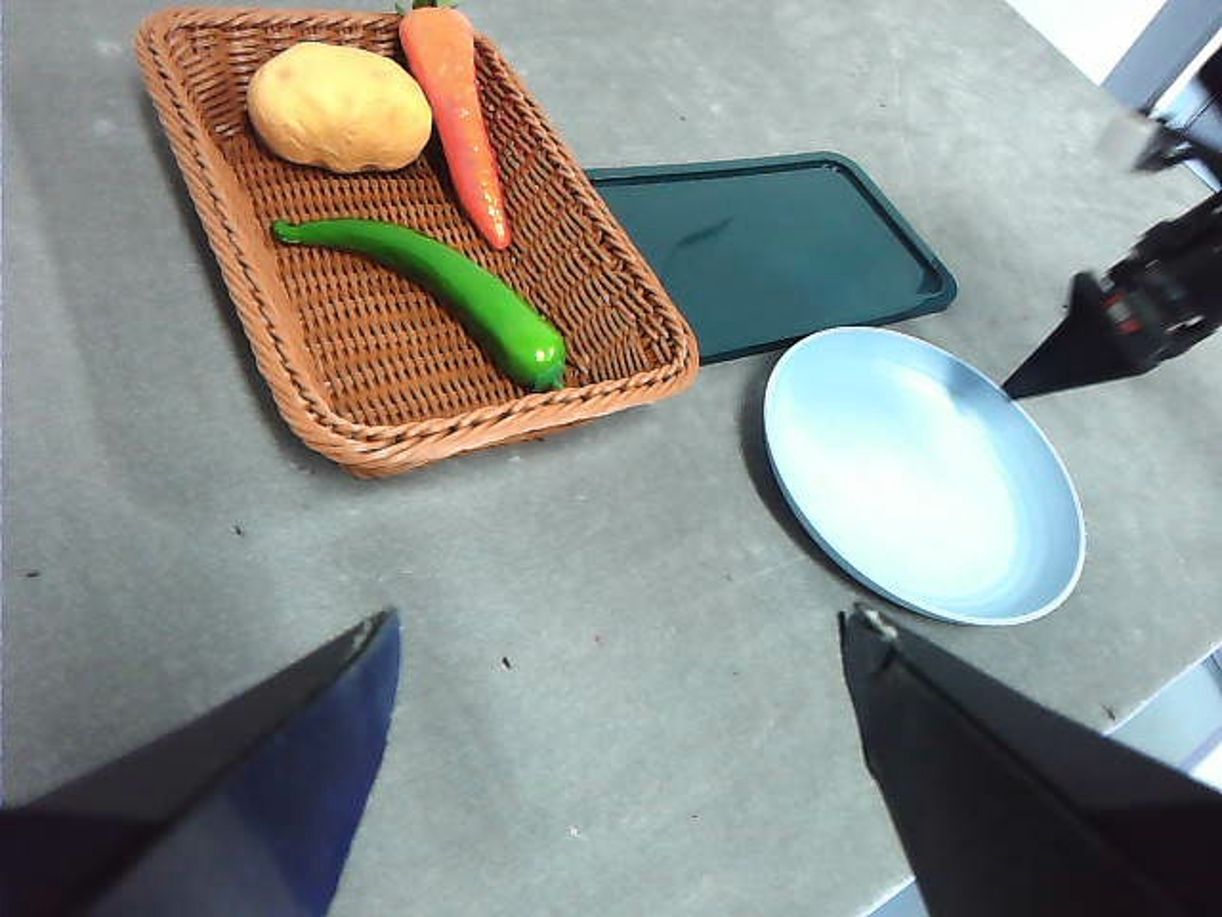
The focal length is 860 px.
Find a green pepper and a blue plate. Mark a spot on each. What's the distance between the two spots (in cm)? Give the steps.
Green pepper: pixel (520, 339), depth ≈ 41.3 cm
Blue plate: pixel (919, 476), depth ≈ 51.2 cm
Difference in the image plane ≈ 23.3 cm
Depth difference = 51.2 − 41.3 = 9.9 cm
Straight-line distance = √(difference in the image plane² + depth difference²) = √(23.3² + 9.9²) = 25.3 cm
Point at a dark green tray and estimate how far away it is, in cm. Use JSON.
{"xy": [778, 249], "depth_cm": 59.5}
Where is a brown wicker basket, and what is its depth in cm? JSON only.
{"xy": [379, 381], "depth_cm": 41.1}
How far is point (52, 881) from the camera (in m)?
0.062
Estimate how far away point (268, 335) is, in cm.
34.9
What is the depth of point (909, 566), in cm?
46.6
